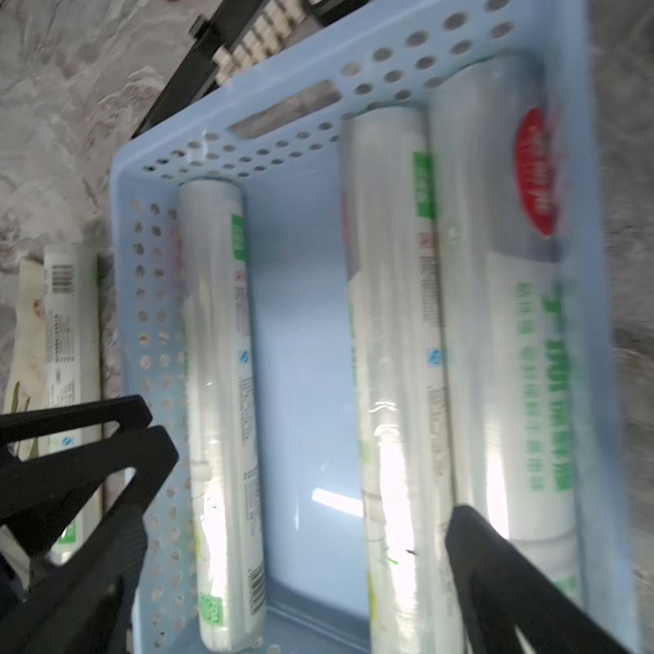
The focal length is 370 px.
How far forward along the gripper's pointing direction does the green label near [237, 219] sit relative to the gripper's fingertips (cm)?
approximately 20.0 cm
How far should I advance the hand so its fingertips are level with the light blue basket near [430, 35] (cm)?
approximately 11.3 cm
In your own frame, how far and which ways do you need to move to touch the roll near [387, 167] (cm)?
right: 3.9 cm, then up: 7.1 cm, then forward: 12.7 cm
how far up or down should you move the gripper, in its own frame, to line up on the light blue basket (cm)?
up: 11.8 cm
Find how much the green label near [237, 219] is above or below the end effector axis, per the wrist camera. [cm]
up: 3.3 cm
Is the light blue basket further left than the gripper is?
nope
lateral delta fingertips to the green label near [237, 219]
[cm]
left: 4.8 cm
